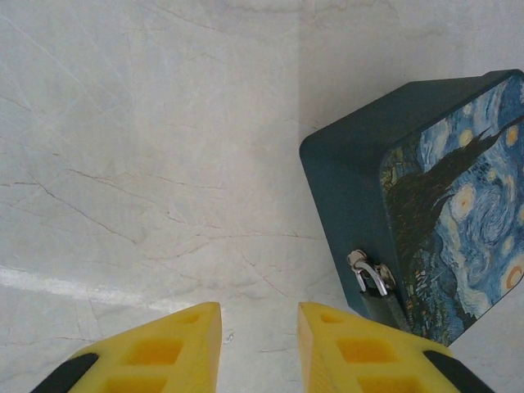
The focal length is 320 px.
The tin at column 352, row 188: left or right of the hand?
right
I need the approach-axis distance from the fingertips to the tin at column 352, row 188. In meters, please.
0.101
